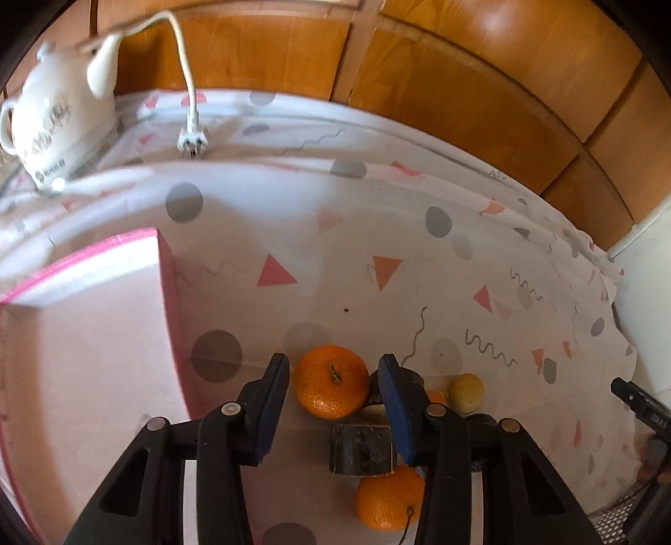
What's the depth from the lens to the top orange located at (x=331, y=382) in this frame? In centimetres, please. 11.5 centimetres.
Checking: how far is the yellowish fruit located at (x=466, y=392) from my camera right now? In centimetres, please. 14.7 centimetres.
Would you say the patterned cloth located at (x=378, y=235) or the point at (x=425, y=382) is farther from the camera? The patterned cloth located at (x=378, y=235).
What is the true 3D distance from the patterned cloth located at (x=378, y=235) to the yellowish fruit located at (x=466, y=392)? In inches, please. 5.5 inches.
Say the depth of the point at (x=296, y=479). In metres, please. 0.113 metres.
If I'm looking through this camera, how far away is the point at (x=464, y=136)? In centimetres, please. 27.6 centimetres.
